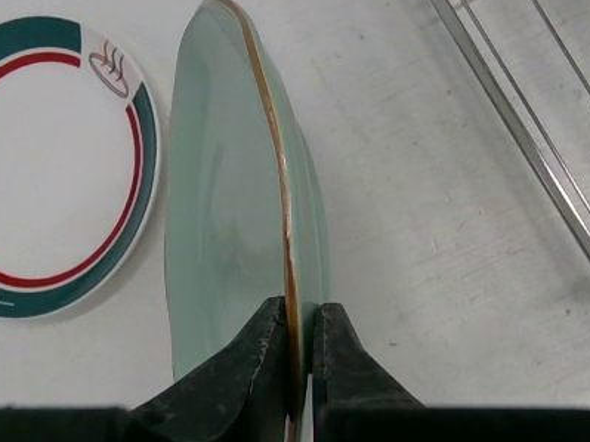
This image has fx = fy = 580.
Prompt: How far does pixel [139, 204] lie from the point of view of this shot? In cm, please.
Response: around 36.8 cm

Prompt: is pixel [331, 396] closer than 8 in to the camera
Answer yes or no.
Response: yes

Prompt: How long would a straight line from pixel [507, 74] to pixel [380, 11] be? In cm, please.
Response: around 8.5 cm

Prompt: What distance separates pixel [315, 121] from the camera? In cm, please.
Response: around 35.3 cm

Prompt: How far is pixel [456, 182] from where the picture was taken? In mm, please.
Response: around 324 mm

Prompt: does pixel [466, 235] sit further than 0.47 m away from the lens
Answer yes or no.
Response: no

